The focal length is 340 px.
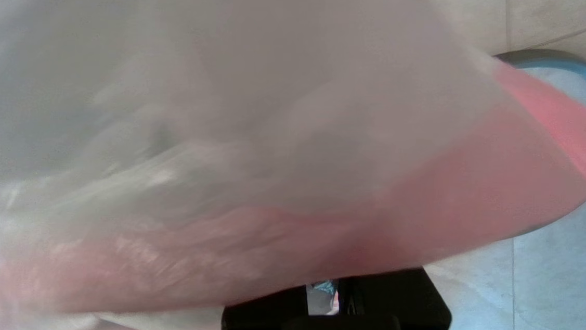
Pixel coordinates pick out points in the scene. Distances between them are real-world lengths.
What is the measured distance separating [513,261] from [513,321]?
6.98 inches

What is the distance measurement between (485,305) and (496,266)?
109 millimetres

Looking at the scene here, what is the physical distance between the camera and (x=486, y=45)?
0.327 m

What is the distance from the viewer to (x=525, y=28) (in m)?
0.316

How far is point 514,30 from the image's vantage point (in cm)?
31.8

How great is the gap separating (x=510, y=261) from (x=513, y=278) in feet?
0.148

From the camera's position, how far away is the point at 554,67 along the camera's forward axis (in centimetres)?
33.0

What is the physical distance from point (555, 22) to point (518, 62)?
0.138 ft

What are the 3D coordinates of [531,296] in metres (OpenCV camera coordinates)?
(0.390, 0.216, 0.560)

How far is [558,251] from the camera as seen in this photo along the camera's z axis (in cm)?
49.2

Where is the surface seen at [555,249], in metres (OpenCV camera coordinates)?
(0.375, 0.121, 0.490)

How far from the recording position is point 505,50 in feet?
1.077

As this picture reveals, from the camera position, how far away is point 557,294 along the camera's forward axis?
0.552m

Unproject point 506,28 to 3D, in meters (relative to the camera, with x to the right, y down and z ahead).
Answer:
(0.197, -0.127, 0.317)

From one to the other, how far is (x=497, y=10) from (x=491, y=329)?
22.49 inches

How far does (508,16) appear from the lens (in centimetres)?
31.1

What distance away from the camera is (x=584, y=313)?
578mm

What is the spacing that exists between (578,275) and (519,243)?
0.131 m
